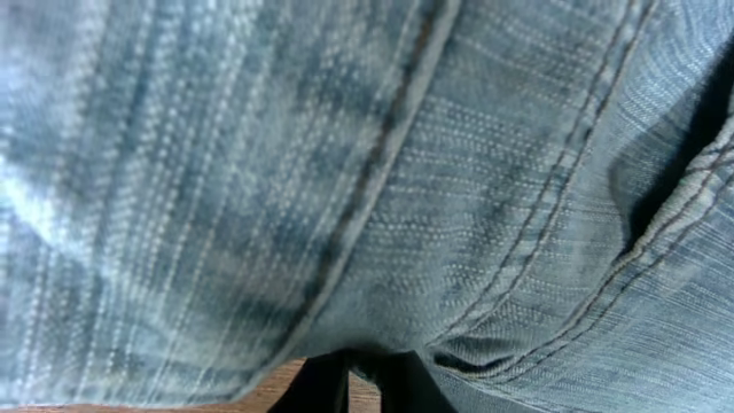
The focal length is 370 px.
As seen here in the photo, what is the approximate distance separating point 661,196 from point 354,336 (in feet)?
0.342

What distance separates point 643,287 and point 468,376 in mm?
68

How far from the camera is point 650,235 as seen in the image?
0.119 metres

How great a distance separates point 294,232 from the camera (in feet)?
0.240

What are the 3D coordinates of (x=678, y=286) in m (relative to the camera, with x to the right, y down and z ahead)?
(0.108, 0.027, 0.128)

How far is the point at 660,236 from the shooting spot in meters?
0.119

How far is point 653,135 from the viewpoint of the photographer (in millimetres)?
107

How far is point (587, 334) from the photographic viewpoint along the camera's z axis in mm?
126

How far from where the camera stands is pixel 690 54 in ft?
0.317

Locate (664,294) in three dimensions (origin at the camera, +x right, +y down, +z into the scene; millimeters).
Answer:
(104, 30, 129)

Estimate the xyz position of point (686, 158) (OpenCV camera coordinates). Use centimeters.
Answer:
(9.6, -1.5, 11.1)

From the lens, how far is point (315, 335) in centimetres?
8.5

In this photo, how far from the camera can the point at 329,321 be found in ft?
0.278

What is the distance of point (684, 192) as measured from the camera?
0.114 meters
